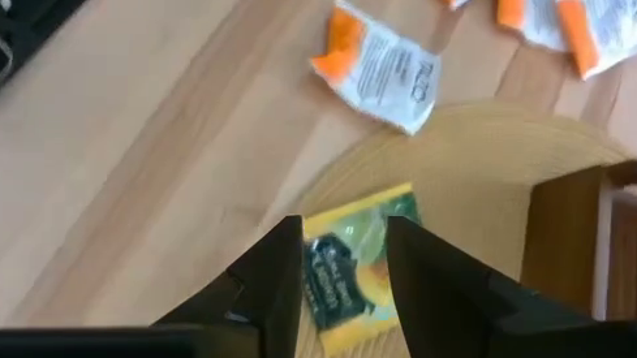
- which is nearer, the point at [99, 116] or the point at [437, 137]
(a) the point at [99, 116]
(b) the point at [437, 137]
- a
- Check the photo: how much farther is the point at [360, 3] than the point at [189, 120]?
(a) 2.6 cm
(b) 4.7 cm
(c) 1.4 cm
(d) 0.8 cm
- b
- Check which of the point at [310, 348] and the point at [635, 124] is farther from the camera.
(a) the point at [635, 124]
(b) the point at [310, 348]
- a
- Along the viewing direction, how far away is the point at [222, 129]?
(a) 56.8 cm
(b) 35.6 cm
(c) 13.9 cm
(d) 22.3 cm
- d
- Give an estimate of the distance between the point at [222, 129] and the point at [99, 116].
(a) 6.0 cm
(b) 1.8 cm
(c) 3.2 cm
(d) 0.9 cm
- a
